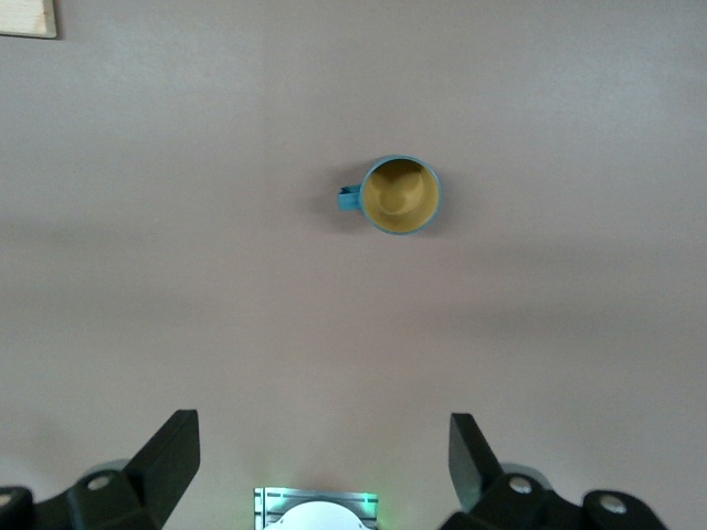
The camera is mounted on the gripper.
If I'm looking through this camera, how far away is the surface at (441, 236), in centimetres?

54.9

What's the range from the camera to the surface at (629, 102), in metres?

0.498

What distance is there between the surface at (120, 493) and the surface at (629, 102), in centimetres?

60.1

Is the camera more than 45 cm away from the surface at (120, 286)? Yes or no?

Yes.

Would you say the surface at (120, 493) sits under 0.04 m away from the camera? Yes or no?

No.

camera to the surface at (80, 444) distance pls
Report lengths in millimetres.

653

